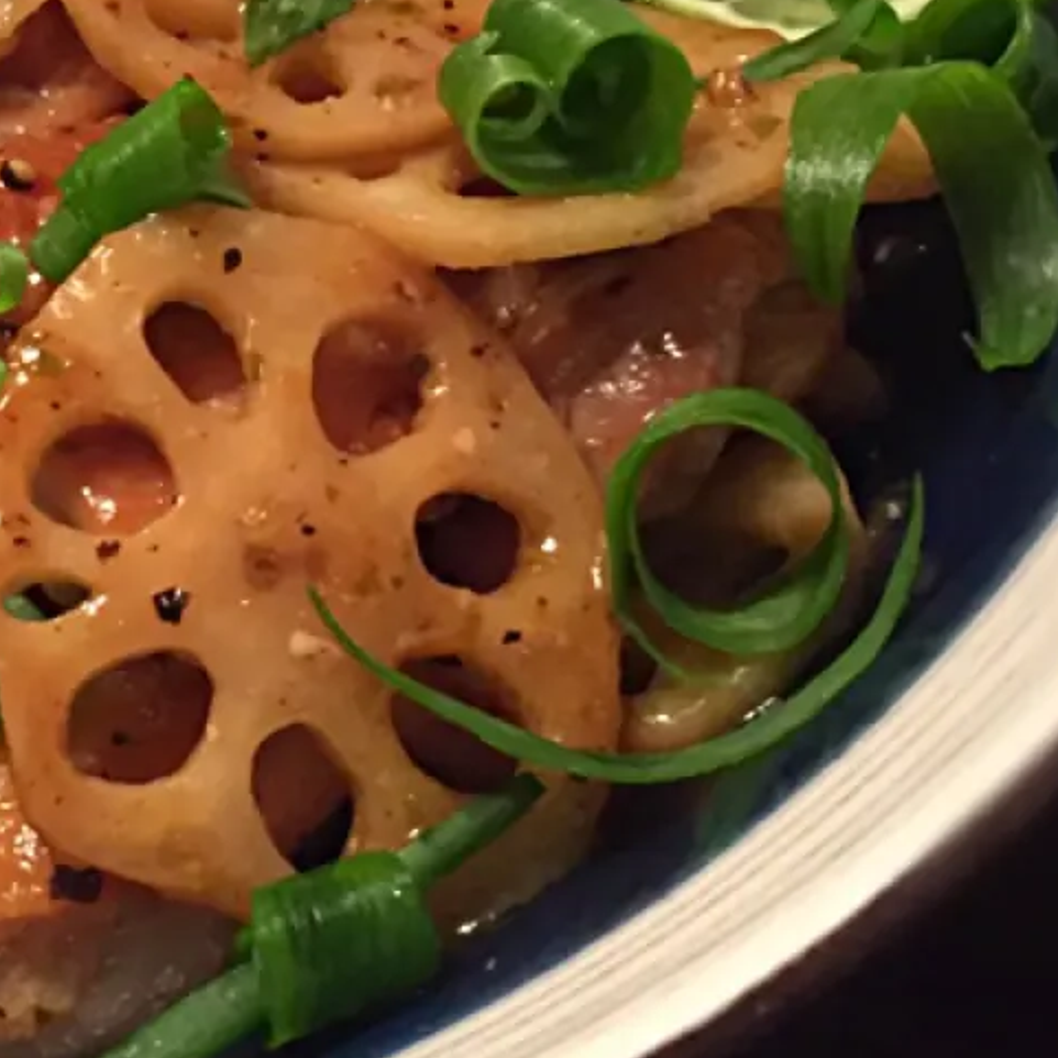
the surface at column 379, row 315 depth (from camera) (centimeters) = 32.8
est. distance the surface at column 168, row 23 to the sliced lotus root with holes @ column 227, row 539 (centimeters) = 5.6
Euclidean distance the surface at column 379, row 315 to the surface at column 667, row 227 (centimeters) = 2.7
